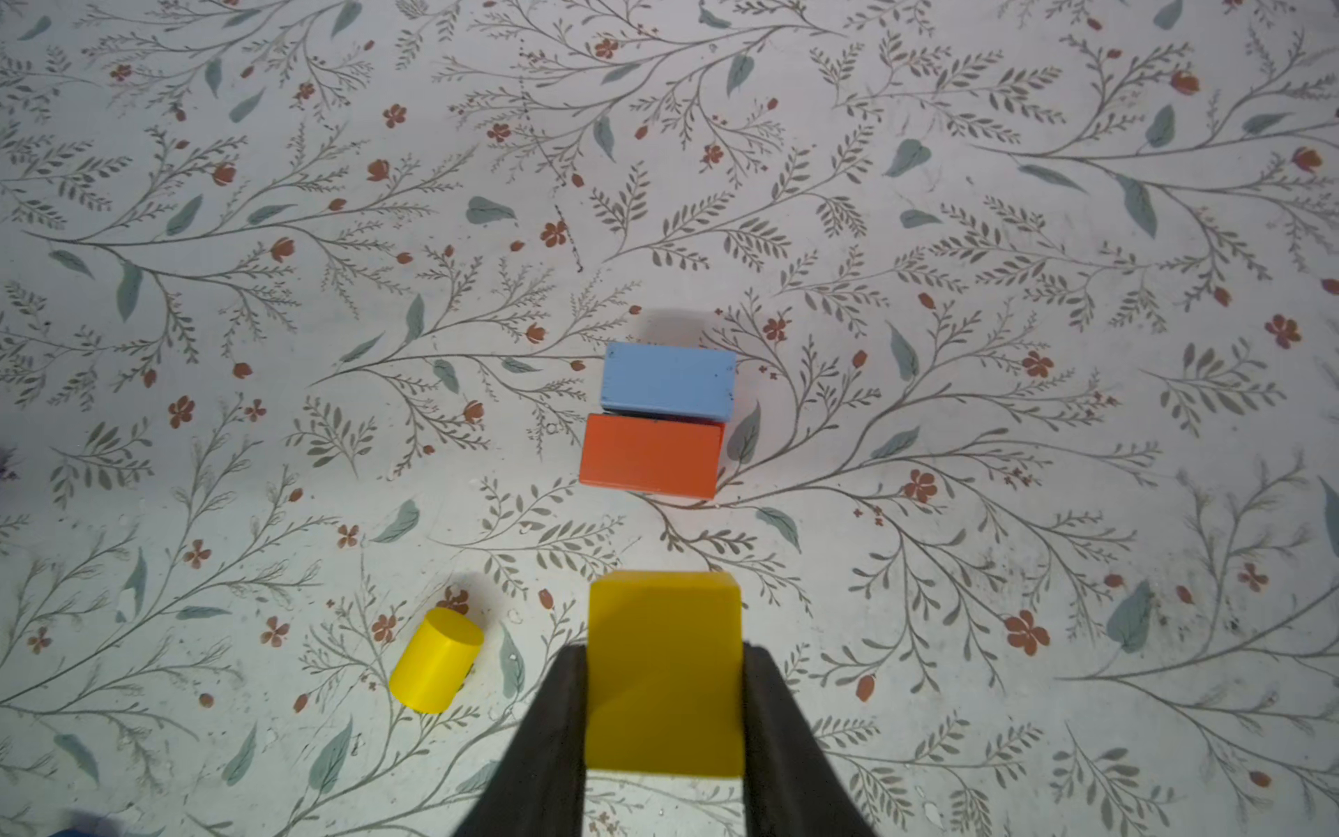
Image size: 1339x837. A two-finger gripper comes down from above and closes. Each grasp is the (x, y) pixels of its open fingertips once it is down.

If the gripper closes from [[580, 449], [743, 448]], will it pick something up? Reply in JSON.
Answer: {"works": true}

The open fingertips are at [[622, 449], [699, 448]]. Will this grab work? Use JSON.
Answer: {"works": false, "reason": "too_narrow"}

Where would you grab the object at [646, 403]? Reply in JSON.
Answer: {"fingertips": [[579, 422], [746, 440]]}

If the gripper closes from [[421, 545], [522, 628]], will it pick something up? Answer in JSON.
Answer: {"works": false, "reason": "slips"}

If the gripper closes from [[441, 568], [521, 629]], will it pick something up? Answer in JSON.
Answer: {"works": false, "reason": "slips"}

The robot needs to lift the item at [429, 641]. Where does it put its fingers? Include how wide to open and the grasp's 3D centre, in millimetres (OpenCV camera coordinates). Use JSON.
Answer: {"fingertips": [[409, 626], [492, 685]], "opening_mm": 50, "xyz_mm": [-104, 112, 225]}

